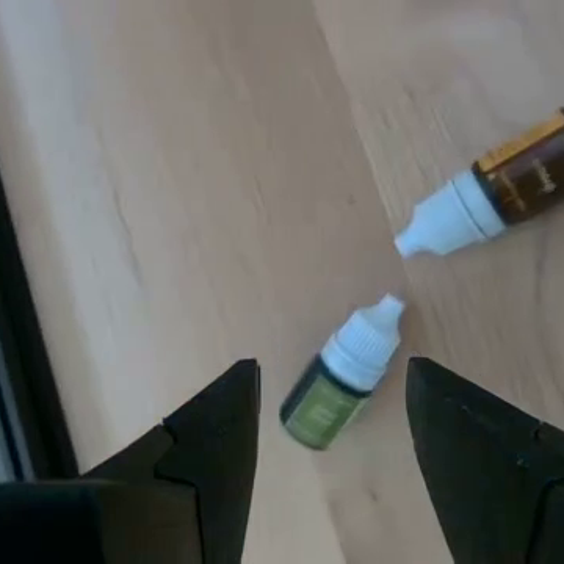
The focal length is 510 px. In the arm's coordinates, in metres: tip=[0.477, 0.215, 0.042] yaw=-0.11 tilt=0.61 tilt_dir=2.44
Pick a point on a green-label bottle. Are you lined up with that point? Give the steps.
Green-label bottle: at (342, 376)
Going straight down, the gripper lands at: (375, 357)
Offset right in the picture ≈ -0.009 m
Offset up in the picture ≈ -0.006 m
Picture right, in the arm's axes = (cos(yaw), sin(yaw)) = (cos(-0.11), sin(-0.11)) = (0.994, -0.110)
Picture up, in the arm's axes = (-sin(yaw), cos(yaw)) = (0.110, 0.994)
Move = offset right × picture right + offset up × picture up = -0.009 × (0.994, -0.110) + (-0.006) × (0.110, 0.994) = (-0.010, -0.005) m
Target = tip + move = (0.477, 0.215) + (-0.010, -0.005) = (0.467, 0.210) m
Length of the move = √((-0.010)² + (-0.005)²) = 0.011 m
Lined up (within 0.02 m)? 0.011 < 0.02, so yes
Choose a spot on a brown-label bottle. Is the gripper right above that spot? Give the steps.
Brown-label bottle: at (502, 187)
Going straight down, the gripper lands at: (375, 357)
Offset right in the picture ≈ 0.031 m
Offset up in the picture ≈ 0.041 m
Picture right, in the arm's axes = (cos(yaw), sin(yaw)) = (cos(-0.11), sin(-0.11)) = (0.994, -0.110)
Picture up, in the arm's axes = (-sin(yaw), cos(yaw)) = (0.110, 0.994)
Move = offset right × picture right + offset up × picture up = 0.031 × (0.994, -0.110) + 0.041 × (0.110, 0.994) = (0.035, 0.037) m
Target = tip + move = (0.477, 0.215) + (0.035, 0.037) = (0.512, 0.252) m
Length of the move = √(0.035² + 0.037²) = 0.051 m
Lined up (within 0.02 m)? 0.051 ≥ 0.02, so no
